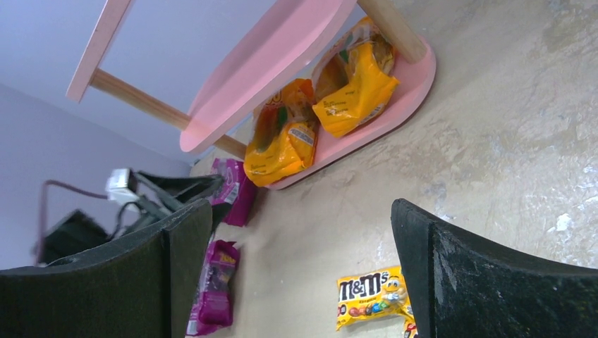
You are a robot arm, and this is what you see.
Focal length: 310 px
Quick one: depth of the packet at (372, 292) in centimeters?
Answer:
34.9 centimetres
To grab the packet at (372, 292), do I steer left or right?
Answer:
right
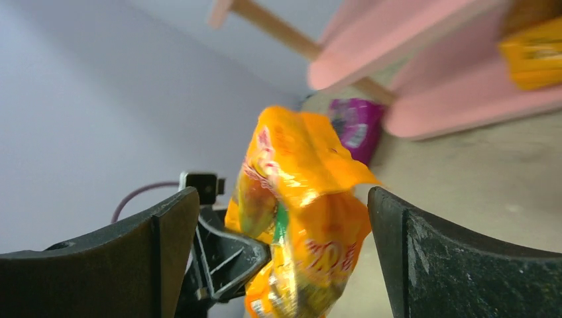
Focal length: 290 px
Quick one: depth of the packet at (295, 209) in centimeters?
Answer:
16.7 centimetres
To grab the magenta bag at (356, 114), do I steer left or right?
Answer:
right
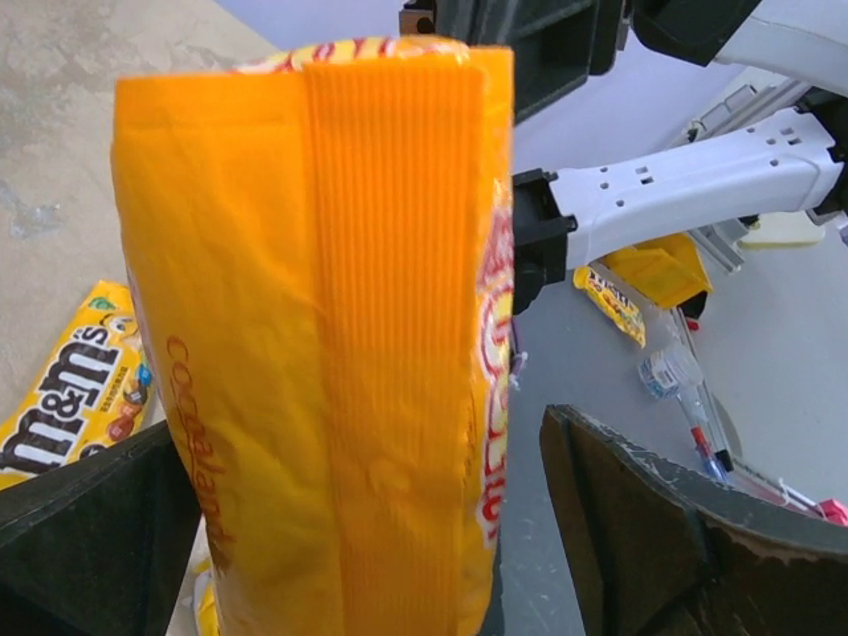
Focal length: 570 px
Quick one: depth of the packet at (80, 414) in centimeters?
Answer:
26.8 centimetres
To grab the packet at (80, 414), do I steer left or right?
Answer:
left
